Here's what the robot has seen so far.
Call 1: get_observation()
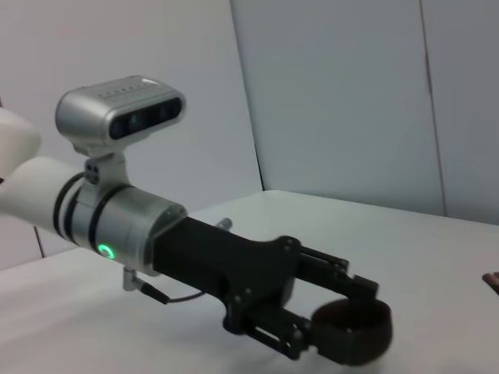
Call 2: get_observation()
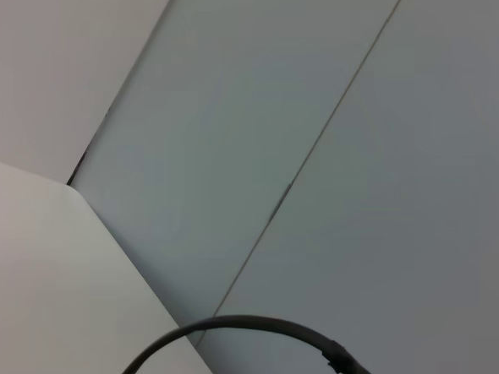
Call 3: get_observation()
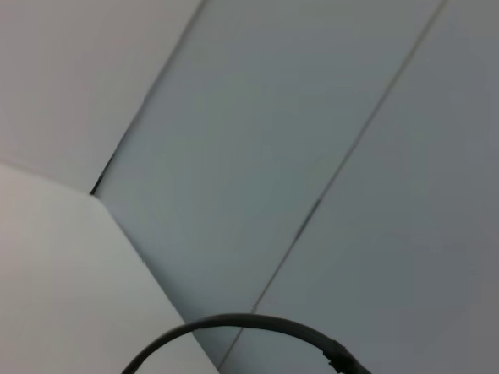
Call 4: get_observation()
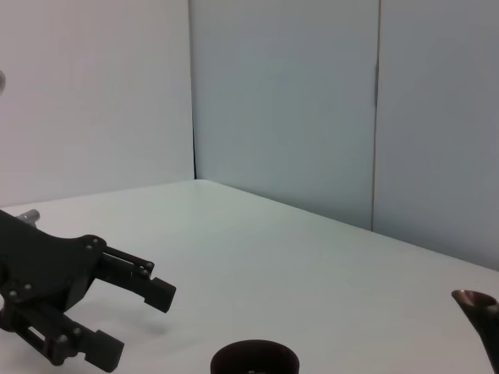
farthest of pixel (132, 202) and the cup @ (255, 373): pixel (132, 202)
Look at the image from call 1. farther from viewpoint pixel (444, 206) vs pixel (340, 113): pixel (340, 113)
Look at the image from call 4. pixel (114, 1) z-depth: 780mm
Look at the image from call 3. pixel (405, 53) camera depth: 495mm
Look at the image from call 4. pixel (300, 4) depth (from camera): 670mm
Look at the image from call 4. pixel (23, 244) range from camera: 319mm
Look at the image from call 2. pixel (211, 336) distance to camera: 559mm
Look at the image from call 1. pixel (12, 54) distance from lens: 721mm
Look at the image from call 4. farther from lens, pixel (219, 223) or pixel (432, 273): pixel (219, 223)
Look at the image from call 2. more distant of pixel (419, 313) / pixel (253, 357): pixel (253, 357)
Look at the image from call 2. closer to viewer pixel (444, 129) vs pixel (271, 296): pixel (444, 129)
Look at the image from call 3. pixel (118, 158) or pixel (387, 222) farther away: pixel (118, 158)
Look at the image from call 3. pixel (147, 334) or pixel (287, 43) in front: pixel (147, 334)
